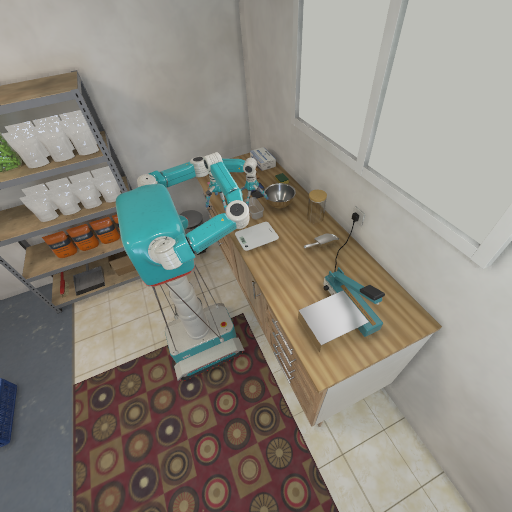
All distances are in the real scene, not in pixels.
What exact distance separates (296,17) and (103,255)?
204.2 centimetres

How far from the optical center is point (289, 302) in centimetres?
136.2

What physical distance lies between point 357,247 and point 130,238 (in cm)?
114.3

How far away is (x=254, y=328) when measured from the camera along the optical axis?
7.453 ft

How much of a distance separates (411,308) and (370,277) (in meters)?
0.228

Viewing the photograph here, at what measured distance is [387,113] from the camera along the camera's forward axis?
1.096 metres

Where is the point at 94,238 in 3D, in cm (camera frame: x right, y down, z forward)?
(-129.8, -14.1, 229.0)

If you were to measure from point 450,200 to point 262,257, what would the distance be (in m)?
0.885

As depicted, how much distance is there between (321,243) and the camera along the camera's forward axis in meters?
1.601

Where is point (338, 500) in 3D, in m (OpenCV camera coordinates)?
(0.449, 1.331, 1.552)

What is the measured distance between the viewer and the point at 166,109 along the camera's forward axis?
7.040 ft

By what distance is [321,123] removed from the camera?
1.507 metres

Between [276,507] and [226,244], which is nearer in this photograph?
[276,507]

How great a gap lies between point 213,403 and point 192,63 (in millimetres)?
2363

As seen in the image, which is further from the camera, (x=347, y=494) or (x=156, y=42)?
(x=156, y=42)

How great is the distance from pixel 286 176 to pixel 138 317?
5.496ft

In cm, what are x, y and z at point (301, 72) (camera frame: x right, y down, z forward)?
(24.1, -97.3, 151.2)

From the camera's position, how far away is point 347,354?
117.7 centimetres

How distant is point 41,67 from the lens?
171.5 cm

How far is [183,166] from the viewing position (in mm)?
1550

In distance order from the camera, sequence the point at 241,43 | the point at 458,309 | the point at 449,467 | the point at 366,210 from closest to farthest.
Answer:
the point at 458,309, the point at 366,210, the point at 449,467, the point at 241,43

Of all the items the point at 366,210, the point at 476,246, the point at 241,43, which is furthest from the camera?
the point at 241,43

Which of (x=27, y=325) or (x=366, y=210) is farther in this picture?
(x=27, y=325)
